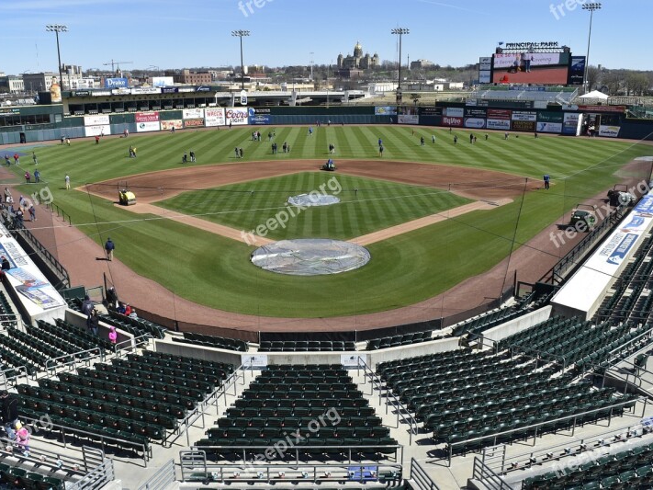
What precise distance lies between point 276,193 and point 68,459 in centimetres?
3477

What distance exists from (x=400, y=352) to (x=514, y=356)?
387cm

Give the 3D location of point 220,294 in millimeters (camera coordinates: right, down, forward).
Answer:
(-5029, 2359, 26456)

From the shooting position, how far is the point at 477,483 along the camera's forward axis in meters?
11.6

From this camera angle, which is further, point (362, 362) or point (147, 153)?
point (147, 153)

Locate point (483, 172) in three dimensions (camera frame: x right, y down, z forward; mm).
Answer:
(15472, -7156, 55423)

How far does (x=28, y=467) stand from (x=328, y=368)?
9238mm

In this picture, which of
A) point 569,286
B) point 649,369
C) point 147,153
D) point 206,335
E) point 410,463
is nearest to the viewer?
point 410,463

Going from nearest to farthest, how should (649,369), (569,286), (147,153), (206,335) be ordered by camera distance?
(649,369) < (206,335) < (569,286) < (147,153)

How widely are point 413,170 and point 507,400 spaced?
42815 millimetres

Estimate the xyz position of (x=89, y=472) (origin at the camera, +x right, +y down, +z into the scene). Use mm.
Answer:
(-4679, 4497, 10921)

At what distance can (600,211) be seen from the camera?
3757 cm

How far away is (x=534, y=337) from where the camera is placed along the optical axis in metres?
20.1

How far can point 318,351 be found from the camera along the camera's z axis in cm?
1989

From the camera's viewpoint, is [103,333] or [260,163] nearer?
[103,333]

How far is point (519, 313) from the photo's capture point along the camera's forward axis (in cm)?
2293

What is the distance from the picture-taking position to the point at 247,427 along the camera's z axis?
1332 centimetres

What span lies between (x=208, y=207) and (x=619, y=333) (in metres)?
29.5

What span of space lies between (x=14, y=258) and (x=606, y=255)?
30.4 metres

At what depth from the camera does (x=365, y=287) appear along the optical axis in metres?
27.3

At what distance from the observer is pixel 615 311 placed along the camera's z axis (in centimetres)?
2323

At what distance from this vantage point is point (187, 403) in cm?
1481

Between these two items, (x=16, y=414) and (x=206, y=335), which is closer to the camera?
(x=16, y=414)
